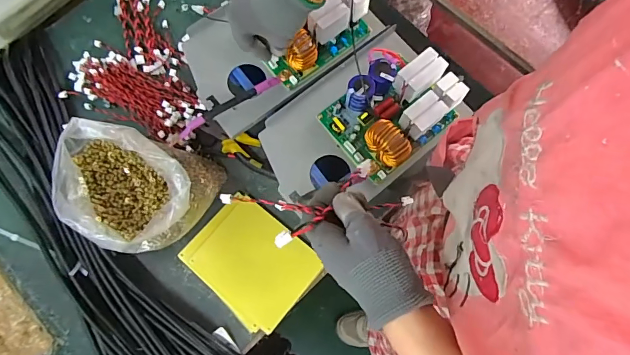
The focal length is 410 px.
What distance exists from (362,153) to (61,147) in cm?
36.1

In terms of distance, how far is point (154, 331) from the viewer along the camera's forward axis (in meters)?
0.54

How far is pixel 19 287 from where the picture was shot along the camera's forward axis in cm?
57.3

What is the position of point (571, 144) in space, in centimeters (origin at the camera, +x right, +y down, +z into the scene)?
(12.7, -1.6, 20.3)

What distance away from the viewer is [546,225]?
0.697 feet

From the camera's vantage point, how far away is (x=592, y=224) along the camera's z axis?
0.19 meters

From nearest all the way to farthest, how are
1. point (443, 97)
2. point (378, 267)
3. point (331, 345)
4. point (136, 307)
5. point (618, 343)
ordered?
point (618, 343) < point (378, 267) < point (443, 97) < point (136, 307) < point (331, 345)

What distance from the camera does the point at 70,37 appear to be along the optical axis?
66.2 centimetres

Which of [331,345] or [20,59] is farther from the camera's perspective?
[331,345]

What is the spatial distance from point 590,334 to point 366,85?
1.248 feet

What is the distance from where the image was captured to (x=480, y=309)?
0.28m

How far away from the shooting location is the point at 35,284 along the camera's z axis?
57.4 cm

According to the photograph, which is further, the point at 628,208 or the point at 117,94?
the point at 117,94

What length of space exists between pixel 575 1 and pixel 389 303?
1.979 feet

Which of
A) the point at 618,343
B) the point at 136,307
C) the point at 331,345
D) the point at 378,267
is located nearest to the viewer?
the point at 618,343

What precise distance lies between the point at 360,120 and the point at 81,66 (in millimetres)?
447

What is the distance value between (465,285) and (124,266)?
0.45 m

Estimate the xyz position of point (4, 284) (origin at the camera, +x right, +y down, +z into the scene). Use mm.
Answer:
(-436, 150, 574)

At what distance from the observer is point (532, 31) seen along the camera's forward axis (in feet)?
2.01

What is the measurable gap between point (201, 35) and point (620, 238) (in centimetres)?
54.8

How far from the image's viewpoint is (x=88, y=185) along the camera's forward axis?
511 millimetres

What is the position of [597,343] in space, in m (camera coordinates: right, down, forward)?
(0.125, 0.073, 0.181)

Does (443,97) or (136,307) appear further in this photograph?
(136,307)
